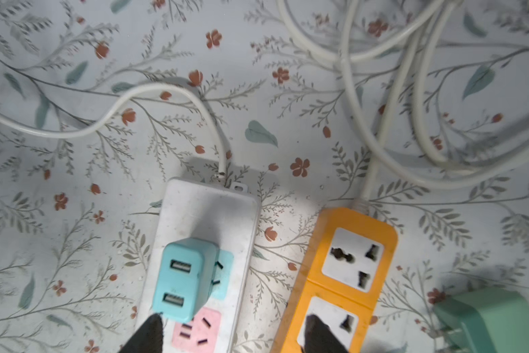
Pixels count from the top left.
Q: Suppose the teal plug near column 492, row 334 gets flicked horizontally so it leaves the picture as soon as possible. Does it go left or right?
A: right
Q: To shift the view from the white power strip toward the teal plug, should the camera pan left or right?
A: right
